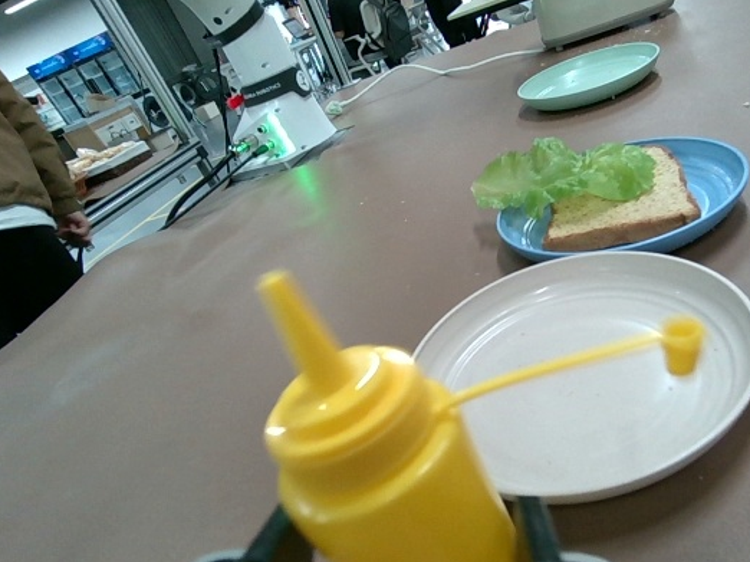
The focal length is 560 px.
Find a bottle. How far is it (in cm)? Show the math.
Pixel: (387, 489)
Endpoints: (287, 512), (464, 427)
Span in the image = √((464 − 287)² + (512 − 427)²) = 196 px
Actual span ≈ 4.2 cm
Depth = focal length × actual span / span in the image = 560 × 4.2 / 196 = 12.0 cm
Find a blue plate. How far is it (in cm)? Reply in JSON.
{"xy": [716, 167], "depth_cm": 45.3}
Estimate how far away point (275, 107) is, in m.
1.04
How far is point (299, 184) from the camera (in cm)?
90.1
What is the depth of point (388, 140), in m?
0.94
